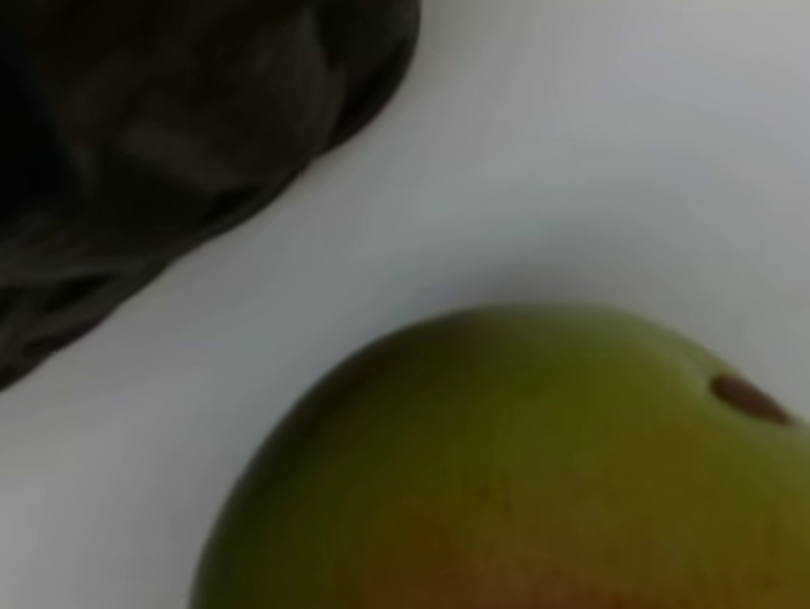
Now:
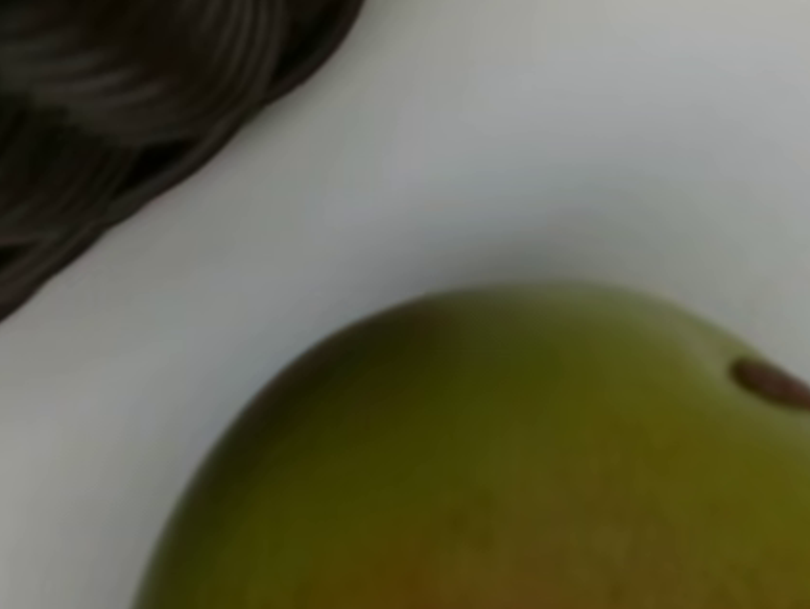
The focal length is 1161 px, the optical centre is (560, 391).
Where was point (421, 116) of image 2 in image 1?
[449, 157]
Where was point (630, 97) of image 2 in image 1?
[633, 141]
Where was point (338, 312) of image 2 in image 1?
[375, 330]
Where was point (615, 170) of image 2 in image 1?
[619, 205]
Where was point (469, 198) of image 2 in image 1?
[491, 230]
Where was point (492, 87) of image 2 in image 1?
[511, 132]
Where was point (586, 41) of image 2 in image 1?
[594, 92]
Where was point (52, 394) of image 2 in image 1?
[122, 403]
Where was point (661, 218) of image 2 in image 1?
[660, 247]
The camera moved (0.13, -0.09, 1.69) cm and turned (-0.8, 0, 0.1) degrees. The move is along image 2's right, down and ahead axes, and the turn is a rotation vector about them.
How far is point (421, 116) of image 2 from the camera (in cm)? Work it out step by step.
Same point in image 1: (449, 157)
Lens distortion: small
Corrected for the turn = (449, 157) rotated by (0.8, 0, -0.1) degrees = (448, 140)
Parallax in x = 448 − 421 = 27 px
Pixels from centre = 448 − 560 = -112 px
Depth = (focal length × move right − pixels from centre × move ahead) / parallax = (1161 × 0.13 − (-112) × 1.69) / 27 = (150.93 − (-189.28)) / 27 = 340.21 / 27 = 12.6 cm
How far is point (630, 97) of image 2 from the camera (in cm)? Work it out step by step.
Same point in image 1: (633, 141)
Lens distortion: small
Corrected for the turn = (633, 141) rotated by (0.8, 0, -0.1) degrees = (633, 124)
Parallax in y = 124 − 97 = 27 px
Pixels from centre = 124 − 391 = -267 px
Depth = (focal length × move down − pixels from centre × move ahead) / parallax = (1161 × (-0.09) − (-267) × 1.69) / 27 = (-104.49 − (-451.23)) / 27 = 346.74 / 27 = 12.8 cm
